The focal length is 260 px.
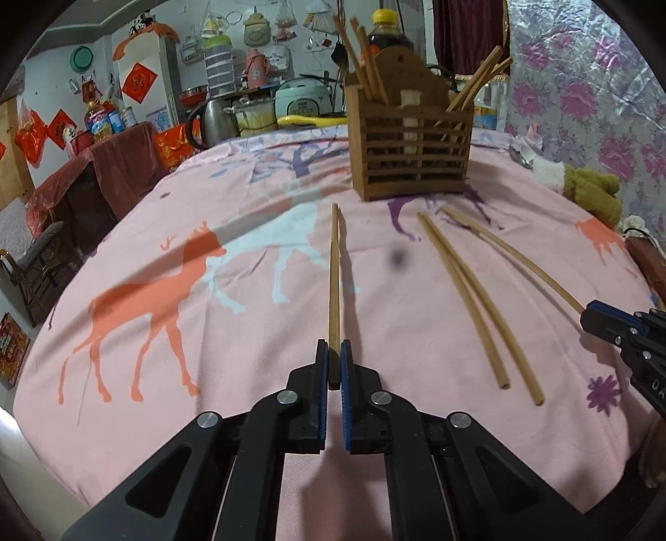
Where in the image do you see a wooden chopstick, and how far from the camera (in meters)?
(334, 275), 0.188 meters

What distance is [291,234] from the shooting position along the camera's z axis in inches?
9.64

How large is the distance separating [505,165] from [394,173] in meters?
0.338

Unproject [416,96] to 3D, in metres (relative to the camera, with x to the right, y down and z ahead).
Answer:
(0.090, -0.204, 0.214)

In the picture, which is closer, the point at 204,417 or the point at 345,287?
the point at 204,417

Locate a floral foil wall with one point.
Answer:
[591, 83]

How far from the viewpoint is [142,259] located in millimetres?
236

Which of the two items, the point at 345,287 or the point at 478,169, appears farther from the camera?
the point at 478,169

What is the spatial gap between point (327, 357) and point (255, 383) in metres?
0.055

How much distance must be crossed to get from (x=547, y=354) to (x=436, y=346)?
0.288 ft

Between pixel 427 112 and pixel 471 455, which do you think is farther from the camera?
pixel 427 112

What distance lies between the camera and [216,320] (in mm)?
171

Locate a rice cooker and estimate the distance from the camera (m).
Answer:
[302, 100], 0.728 m

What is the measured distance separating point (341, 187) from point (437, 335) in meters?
0.232

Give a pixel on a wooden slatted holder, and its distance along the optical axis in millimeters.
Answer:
(410, 144), 245 millimeters

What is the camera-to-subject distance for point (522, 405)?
0.107m

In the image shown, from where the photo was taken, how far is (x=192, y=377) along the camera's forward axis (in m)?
0.137

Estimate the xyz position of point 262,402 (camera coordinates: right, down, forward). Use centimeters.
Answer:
(-2.3, 3.9, 7.6)

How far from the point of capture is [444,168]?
0.270 meters

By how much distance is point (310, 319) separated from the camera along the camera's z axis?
0.169 m

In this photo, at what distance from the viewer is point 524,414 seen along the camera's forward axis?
0.103 m
